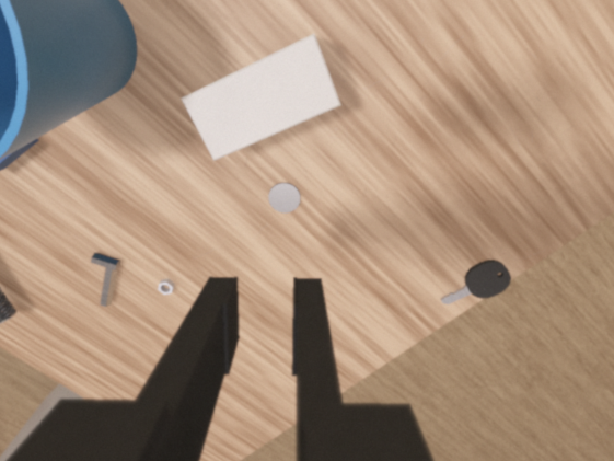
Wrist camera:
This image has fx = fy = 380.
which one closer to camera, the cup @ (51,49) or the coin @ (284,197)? The cup
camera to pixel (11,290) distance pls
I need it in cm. 27.7 centimeters
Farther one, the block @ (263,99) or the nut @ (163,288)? The nut
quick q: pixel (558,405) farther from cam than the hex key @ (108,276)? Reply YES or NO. YES
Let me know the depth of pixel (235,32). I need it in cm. 20.0 centimeters
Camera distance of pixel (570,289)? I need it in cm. 118.0 centimeters
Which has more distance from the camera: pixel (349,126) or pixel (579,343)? Pixel (579,343)
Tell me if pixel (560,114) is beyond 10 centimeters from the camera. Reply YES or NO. YES
